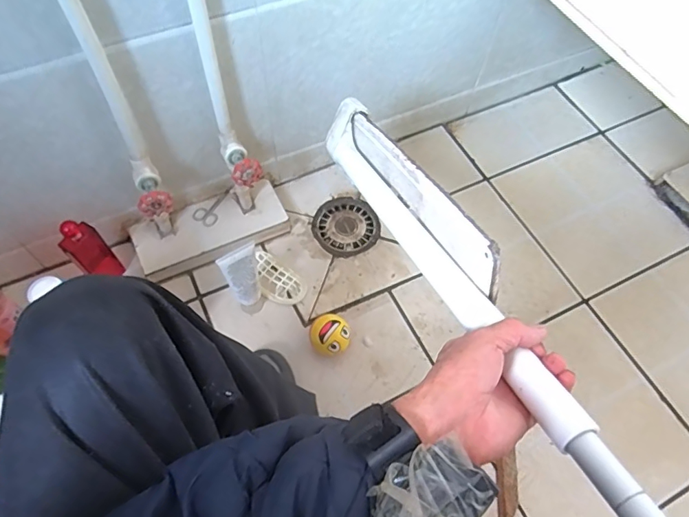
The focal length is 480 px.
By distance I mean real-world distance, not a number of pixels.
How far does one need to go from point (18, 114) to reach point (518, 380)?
64.4cm

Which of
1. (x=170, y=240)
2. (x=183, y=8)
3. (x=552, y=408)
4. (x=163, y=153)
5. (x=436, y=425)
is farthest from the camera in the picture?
(x=170, y=240)

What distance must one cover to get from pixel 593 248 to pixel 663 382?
252 mm

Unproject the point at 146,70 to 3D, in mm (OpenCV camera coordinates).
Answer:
(-265, -251, 636)

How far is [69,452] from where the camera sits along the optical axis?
0.987 feet

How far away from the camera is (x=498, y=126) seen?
1.039 meters

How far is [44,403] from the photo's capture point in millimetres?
297

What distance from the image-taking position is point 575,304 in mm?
828

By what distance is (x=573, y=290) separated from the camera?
838mm

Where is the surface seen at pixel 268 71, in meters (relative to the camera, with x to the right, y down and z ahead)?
(-0.115, -0.284, 0.722)

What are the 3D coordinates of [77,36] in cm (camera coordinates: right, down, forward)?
(-30.6, -25.4, 54.6)

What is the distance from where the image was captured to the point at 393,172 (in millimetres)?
572

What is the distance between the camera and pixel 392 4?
0.727 meters

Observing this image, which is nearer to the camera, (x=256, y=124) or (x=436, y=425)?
(x=436, y=425)

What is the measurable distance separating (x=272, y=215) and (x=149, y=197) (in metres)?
0.239

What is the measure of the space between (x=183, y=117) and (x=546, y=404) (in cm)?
64.1

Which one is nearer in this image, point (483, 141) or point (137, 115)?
point (137, 115)

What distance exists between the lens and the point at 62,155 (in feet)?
2.196

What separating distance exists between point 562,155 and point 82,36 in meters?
0.878

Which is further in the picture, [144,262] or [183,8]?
[144,262]

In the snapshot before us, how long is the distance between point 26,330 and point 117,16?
0.419 meters

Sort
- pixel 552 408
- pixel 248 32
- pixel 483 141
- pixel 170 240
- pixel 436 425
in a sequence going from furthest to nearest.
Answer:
1. pixel 483 141
2. pixel 170 240
3. pixel 248 32
4. pixel 552 408
5. pixel 436 425

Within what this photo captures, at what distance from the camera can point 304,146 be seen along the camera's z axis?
2.943 ft
